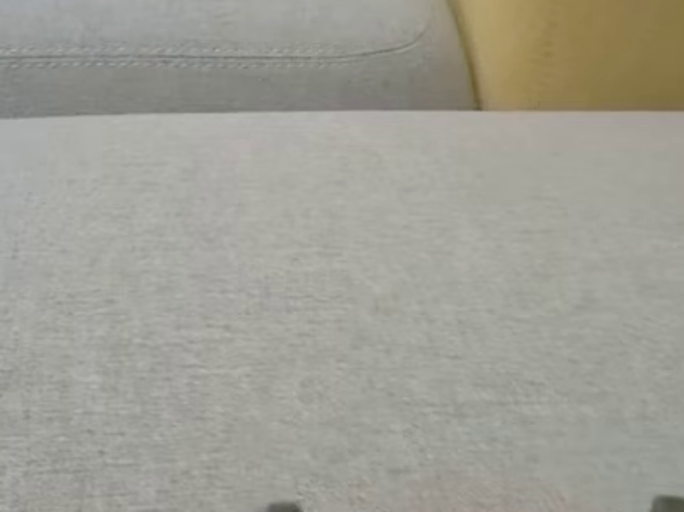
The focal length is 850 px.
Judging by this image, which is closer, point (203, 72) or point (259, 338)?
point (259, 338)

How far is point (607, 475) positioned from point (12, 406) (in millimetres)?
166

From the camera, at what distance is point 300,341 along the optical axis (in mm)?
266

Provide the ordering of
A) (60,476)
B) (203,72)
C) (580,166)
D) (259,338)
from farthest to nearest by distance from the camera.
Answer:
(203,72)
(580,166)
(259,338)
(60,476)

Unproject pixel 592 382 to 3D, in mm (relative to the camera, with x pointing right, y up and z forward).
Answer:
(77, -39, 254)

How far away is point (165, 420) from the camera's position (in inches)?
9.48

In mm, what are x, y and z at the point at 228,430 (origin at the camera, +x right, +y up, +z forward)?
(-31, -49, 237)

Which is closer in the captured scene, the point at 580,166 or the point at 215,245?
the point at 215,245

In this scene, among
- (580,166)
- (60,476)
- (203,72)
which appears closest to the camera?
(60,476)

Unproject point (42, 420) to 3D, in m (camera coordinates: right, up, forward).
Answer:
(-0.081, -0.046, 0.242)

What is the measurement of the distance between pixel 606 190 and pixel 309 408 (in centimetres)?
17.4

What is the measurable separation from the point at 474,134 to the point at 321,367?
17.9 centimetres

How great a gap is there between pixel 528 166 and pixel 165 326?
175 millimetres

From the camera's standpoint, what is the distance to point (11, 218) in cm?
32.4

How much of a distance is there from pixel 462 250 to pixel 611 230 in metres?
0.063

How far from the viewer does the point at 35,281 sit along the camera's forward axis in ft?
0.956

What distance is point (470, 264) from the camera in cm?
30.2

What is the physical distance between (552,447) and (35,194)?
0.706 feet

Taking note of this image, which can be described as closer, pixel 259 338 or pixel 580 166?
pixel 259 338

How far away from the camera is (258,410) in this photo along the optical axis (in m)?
0.243

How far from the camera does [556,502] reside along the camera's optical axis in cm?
21.7

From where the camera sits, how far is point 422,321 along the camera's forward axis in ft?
0.904

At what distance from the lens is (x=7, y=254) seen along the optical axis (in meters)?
0.305
